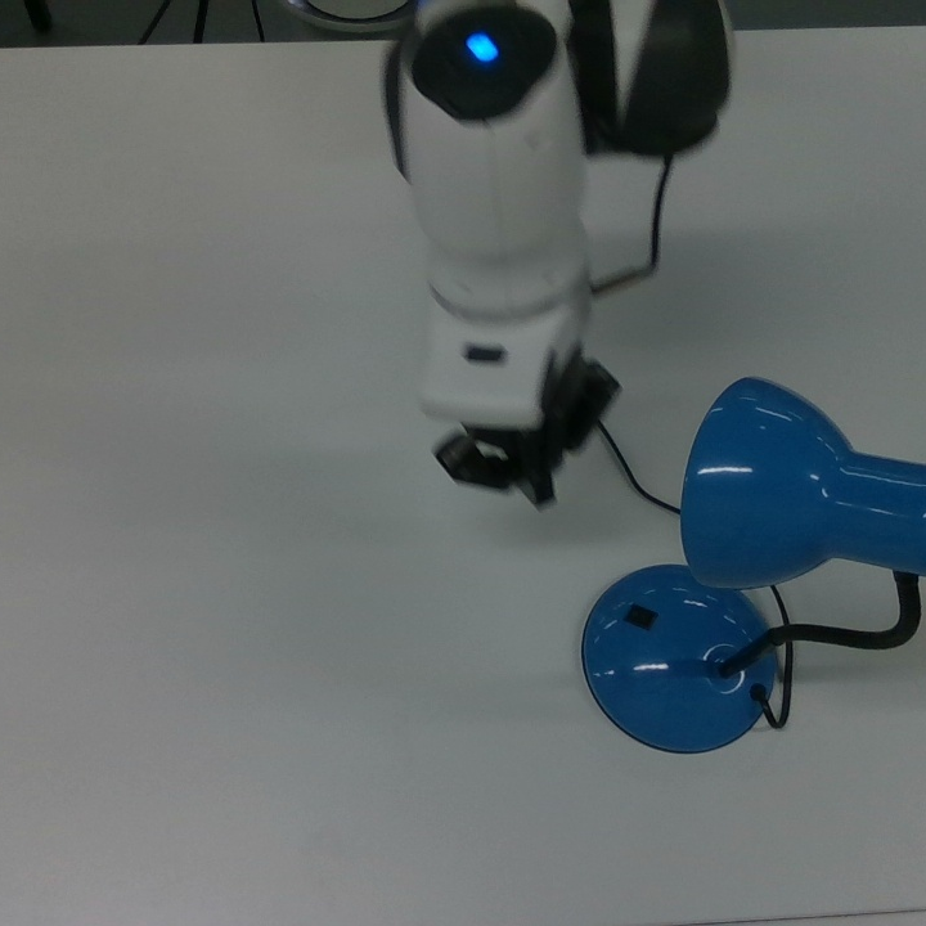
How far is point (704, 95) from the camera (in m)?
0.585
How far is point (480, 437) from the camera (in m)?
0.694
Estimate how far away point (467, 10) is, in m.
0.510
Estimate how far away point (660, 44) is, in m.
0.562
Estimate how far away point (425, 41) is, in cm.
50.5
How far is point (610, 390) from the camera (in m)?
0.725
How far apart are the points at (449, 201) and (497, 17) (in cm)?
8.2
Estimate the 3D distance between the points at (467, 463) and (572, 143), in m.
0.232
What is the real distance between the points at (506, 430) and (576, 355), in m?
0.074
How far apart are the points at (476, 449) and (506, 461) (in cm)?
4.1
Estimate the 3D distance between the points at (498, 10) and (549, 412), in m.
0.234
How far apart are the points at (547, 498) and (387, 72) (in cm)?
31.5
